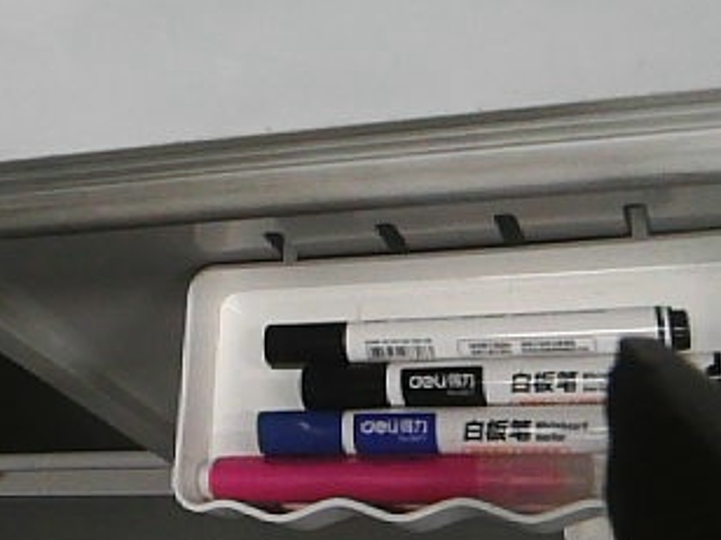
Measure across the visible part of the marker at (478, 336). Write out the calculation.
True size: about 14.6 cm
Opposite edges: (265, 346), (688, 327)
Size in the image = sqrt((688 - 265)^2 + (346 - 327)^2) = 423 px
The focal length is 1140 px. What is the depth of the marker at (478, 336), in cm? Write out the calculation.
Distance from the camera = focal length * true size / size in the image = 1140 * 14.6 / 423 = 39.3 cm
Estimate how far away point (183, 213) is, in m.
0.274
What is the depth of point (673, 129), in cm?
23.5
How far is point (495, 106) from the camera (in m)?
0.246
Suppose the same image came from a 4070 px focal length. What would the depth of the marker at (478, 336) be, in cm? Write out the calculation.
Distance from the camera = focal length * true size / size in the image = 4070 * 14.6 / 423 = 140.5 cm
